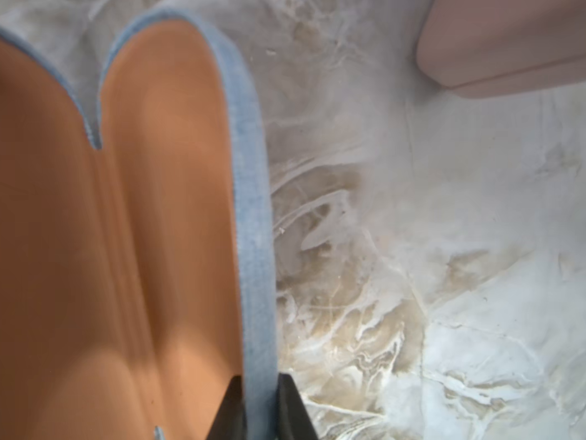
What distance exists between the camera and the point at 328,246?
13.0 centimetres

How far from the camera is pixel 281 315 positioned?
0.427 ft

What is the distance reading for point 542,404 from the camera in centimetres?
22.1

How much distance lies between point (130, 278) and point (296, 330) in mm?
78

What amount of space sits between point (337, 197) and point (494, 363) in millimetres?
157

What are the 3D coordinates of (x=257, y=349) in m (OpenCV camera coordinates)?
(-0.010, 0.032, 0.072)

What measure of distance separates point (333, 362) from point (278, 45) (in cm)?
13.8

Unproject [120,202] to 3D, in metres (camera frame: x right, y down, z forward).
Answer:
(-0.066, -0.006, 0.101)

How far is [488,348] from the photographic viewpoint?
0.607 ft

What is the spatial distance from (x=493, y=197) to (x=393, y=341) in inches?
3.37

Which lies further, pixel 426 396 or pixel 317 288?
pixel 426 396

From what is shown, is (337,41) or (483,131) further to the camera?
(483,131)

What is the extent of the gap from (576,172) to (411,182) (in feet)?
0.34

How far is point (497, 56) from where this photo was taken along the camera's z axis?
0.09 metres

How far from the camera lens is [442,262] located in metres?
0.15

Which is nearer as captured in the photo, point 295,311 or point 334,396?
point 295,311

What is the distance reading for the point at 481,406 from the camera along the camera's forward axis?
0.20 m

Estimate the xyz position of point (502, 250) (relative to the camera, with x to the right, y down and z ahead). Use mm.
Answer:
(113, 16, 167)

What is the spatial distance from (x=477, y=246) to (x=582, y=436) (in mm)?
226

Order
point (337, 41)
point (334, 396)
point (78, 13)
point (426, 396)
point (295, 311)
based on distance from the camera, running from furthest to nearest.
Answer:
point (426, 396) > point (334, 396) > point (295, 311) > point (337, 41) > point (78, 13)

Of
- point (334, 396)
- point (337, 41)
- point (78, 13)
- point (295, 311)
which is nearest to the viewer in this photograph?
point (78, 13)

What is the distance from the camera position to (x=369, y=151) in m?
0.12

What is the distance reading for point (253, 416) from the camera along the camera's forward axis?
72 millimetres
